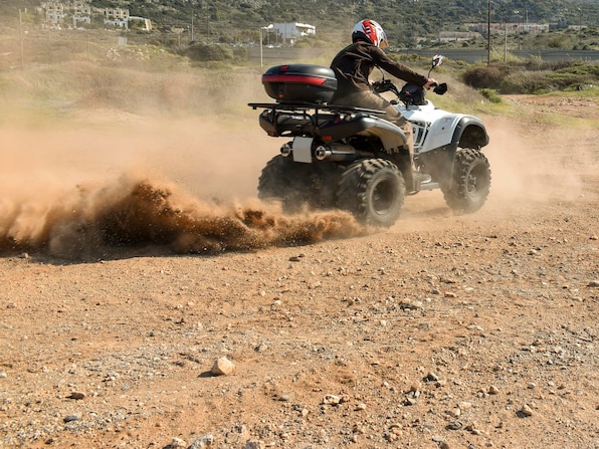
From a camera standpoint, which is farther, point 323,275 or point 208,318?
point 323,275

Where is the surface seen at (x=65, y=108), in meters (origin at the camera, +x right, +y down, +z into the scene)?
(-6.73, -3.33, 22.28)

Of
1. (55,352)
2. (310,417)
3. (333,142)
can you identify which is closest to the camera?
(310,417)

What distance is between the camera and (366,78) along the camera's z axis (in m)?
8.33

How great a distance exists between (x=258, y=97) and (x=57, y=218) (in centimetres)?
1722

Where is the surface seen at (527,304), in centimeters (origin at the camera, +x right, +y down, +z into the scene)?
(165, 58, 561)

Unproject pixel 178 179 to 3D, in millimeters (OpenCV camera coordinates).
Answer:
(-1572, -587, 10052)

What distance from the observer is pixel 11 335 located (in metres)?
5.14

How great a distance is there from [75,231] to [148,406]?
389cm

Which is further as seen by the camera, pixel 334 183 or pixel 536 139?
pixel 536 139

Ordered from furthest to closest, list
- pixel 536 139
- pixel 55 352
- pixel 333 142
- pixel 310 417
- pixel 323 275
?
pixel 536 139 > pixel 333 142 > pixel 323 275 > pixel 55 352 > pixel 310 417

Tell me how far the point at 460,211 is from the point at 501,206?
2.93 ft

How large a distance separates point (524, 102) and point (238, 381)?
28.4m

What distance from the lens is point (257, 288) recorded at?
20.4 feet

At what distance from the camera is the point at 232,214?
7496 millimetres

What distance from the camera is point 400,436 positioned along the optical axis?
3671 mm

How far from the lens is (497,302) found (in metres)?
5.67

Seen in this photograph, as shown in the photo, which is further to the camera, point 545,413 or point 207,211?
point 207,211

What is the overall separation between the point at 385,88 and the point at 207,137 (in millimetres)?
9763

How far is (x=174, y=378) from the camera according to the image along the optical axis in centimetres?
436

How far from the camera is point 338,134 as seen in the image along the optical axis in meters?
7.82

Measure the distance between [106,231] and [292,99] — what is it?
2264 mm

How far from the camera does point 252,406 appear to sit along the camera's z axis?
13.0 ft
